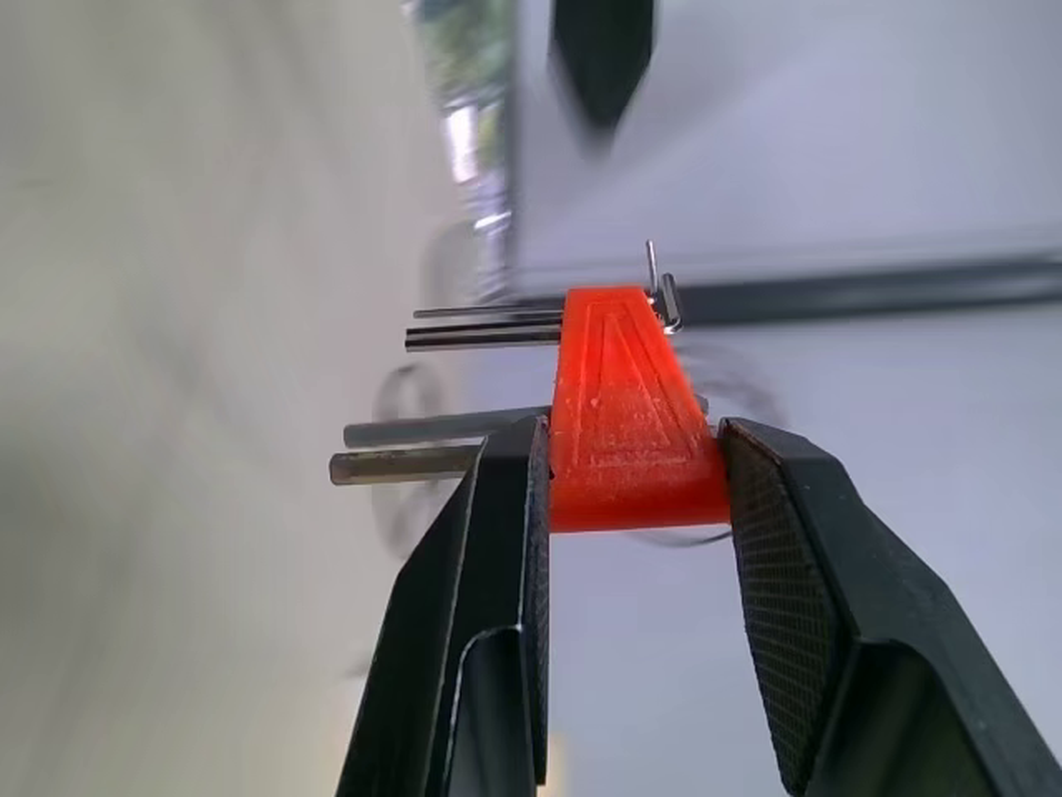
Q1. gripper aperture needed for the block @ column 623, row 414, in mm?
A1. around 24 millimetres

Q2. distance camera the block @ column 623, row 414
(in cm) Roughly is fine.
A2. around 11 centimetres

